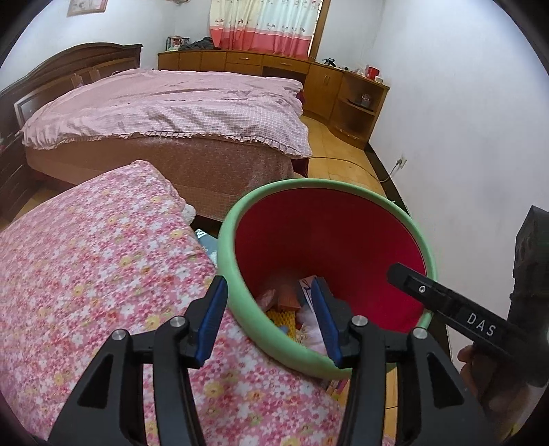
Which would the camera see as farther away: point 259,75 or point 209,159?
point 259,75
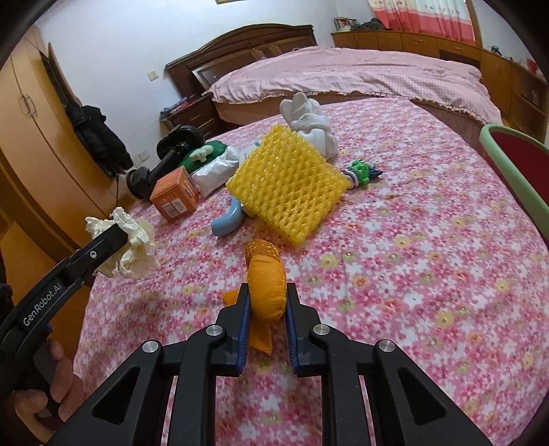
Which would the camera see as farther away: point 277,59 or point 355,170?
point 277,59
